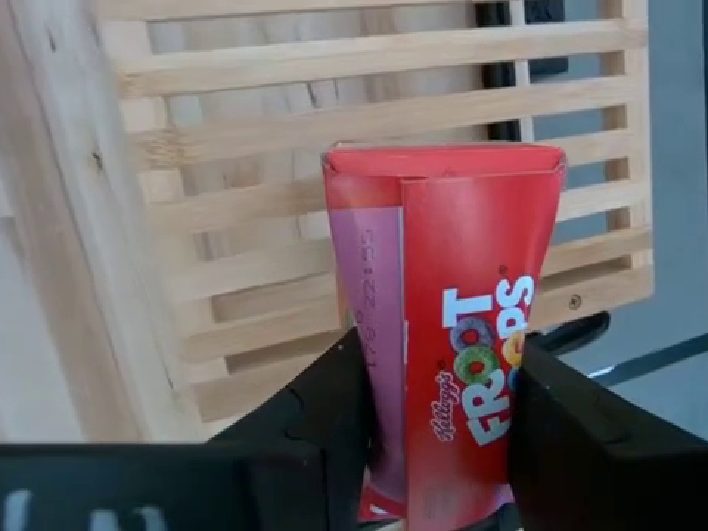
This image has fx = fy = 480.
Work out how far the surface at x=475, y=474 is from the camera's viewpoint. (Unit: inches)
3.4 in
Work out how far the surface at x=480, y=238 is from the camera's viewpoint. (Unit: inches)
2.9 in
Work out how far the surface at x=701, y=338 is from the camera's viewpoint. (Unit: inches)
60.4 in
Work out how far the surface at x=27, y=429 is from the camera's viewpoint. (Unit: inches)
13.3 in
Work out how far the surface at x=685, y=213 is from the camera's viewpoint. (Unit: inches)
56.7 in
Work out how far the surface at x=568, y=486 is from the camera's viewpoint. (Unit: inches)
2.6 in
